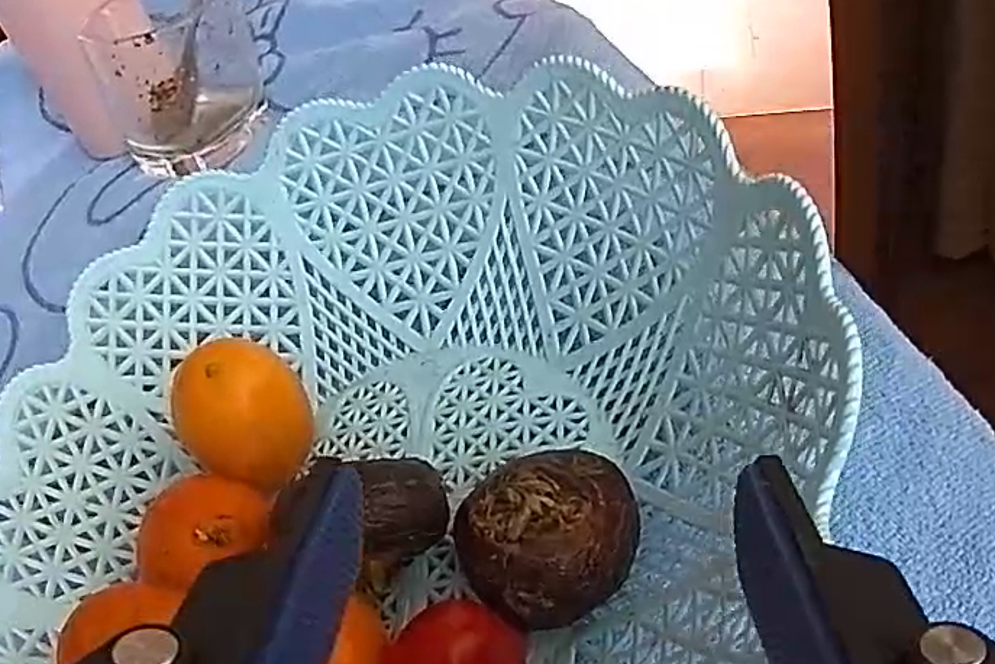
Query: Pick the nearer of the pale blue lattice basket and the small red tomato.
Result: small red tomato
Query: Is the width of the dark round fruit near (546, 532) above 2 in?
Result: Nope.
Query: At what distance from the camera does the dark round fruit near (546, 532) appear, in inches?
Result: 7
